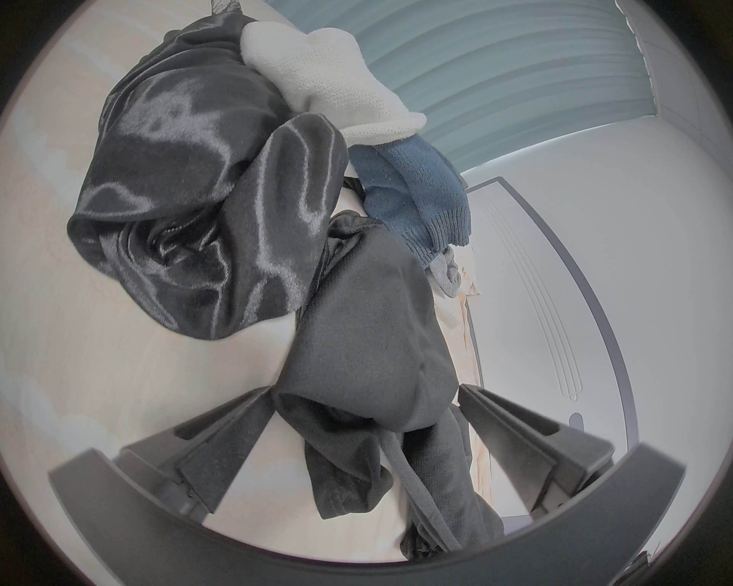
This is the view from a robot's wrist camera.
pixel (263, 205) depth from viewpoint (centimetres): 6.6
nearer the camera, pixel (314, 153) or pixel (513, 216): pixel (314, 153)
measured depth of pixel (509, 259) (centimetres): 65.0
